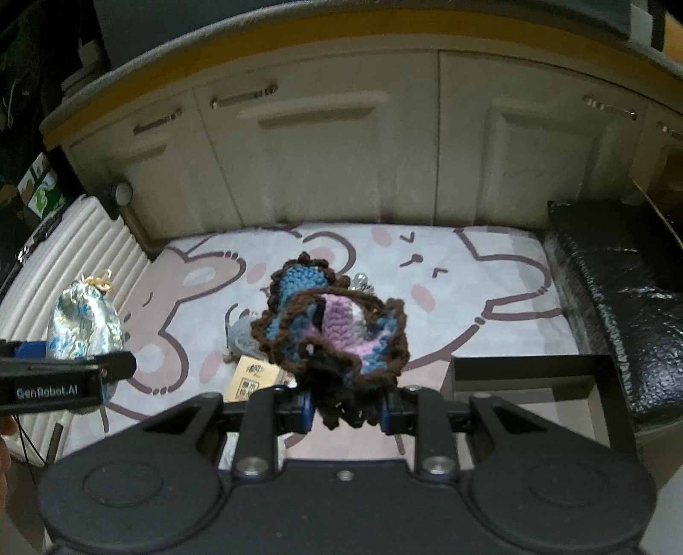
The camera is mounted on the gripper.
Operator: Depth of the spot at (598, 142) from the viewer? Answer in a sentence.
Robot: In this image, the depth of the spot at (598, 142) is roughly 348 millimetres.
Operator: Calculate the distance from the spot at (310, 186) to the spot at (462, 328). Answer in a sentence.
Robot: In the real scene, the spot at (310, 186) and the spot at (462, 328) are separated by 326 millimetres, point to point.
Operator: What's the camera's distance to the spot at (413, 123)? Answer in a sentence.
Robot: From the viewpoint of this photo, the spot at (413, 123) is 399 millimetres away.
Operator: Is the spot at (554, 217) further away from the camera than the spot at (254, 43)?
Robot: yep
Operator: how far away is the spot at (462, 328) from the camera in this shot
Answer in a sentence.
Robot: In this image, the depth of the spot at (462, 328) is roughly 405 millimetres.
